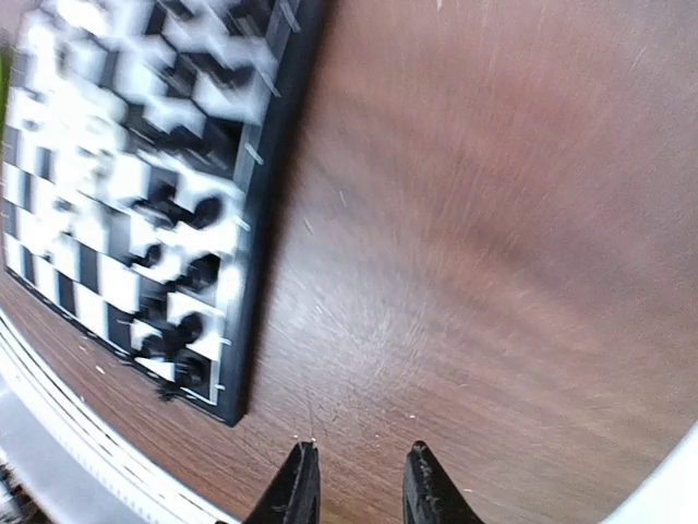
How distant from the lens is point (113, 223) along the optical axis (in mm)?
187

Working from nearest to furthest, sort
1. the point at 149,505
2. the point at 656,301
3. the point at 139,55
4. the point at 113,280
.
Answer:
the point at 656,301 → the point at 139,55 → the point at 113,280 → the point at 149,505

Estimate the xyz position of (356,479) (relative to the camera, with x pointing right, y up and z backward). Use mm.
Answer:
(1, -139, -205)

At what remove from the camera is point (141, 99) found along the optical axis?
0.17 m

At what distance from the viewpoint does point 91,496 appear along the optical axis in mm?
327

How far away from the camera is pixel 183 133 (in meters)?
0.16

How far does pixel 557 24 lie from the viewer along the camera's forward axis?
126 millimetres

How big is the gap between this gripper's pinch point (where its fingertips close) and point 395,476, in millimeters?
133

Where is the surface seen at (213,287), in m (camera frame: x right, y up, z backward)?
(-0.071, -0.014, -0.177)

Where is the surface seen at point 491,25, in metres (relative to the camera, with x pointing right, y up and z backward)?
(0.061, 0.103, -0.134)

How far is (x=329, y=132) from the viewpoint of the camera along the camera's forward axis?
0.534ft

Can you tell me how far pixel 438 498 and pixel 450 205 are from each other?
0.12m

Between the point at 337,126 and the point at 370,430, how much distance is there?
0.528 ft

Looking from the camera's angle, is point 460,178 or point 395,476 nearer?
point 460,178

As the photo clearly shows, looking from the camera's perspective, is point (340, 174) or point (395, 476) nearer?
point (340, 174)

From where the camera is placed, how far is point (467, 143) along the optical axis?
5.88 inches

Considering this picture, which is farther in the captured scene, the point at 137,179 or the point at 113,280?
the point at 113,280

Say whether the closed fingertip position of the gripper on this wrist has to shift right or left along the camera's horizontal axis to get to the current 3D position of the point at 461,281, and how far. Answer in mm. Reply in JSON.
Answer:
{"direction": "right", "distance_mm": 47}

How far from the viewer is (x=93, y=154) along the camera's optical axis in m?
0.18

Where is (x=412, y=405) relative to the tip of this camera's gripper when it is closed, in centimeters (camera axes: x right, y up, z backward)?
(2.9, -2.2, -9.1)

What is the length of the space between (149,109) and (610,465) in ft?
1.09

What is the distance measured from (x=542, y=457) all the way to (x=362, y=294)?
14.2 cm

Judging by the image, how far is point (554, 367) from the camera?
160 mm

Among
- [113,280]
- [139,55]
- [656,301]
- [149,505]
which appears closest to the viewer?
[656,301]

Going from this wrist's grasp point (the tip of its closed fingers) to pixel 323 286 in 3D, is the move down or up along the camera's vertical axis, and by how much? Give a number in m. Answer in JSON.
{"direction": "up", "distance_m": 0.041}

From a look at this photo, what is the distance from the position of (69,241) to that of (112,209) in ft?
0.20

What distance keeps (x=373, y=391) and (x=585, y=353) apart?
111 mm
